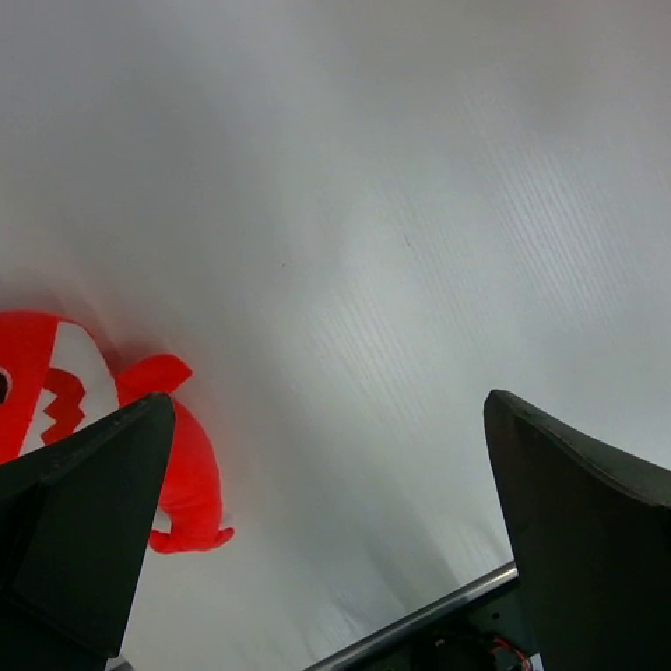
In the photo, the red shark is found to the left of the gripper.
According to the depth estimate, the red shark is 28.7 cm from the camera.
